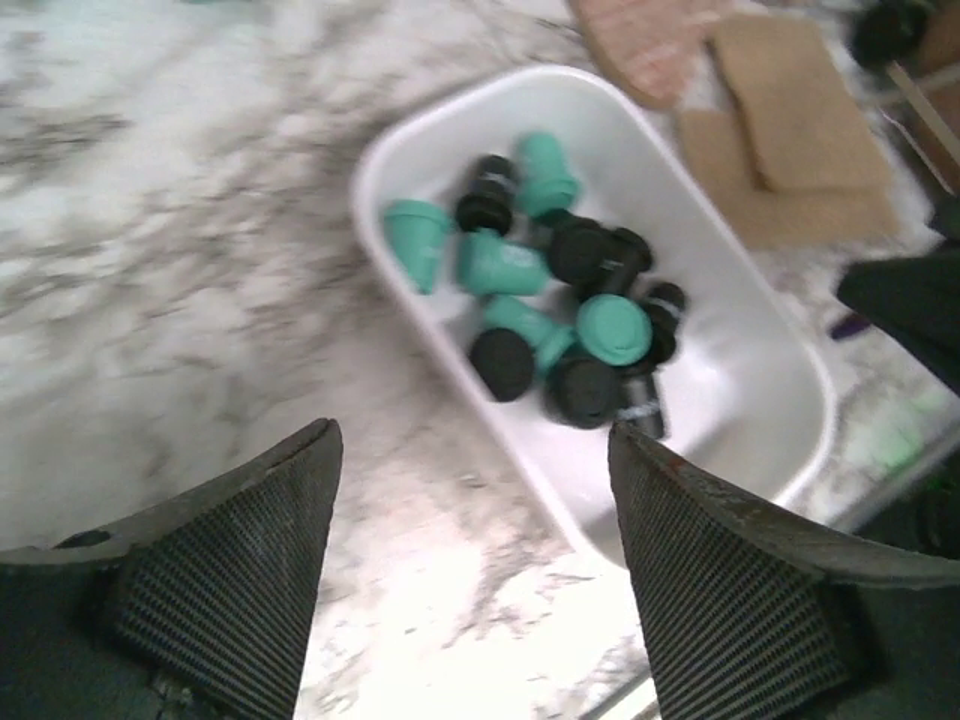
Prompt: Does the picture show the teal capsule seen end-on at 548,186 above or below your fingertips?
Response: Above.

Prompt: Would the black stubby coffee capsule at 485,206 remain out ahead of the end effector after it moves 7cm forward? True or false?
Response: True.

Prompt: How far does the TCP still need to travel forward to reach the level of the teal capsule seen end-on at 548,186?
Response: About 19.5cm.

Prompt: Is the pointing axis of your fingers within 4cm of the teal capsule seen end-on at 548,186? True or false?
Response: False.

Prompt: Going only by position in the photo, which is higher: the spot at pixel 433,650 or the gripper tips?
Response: The gripper tips.

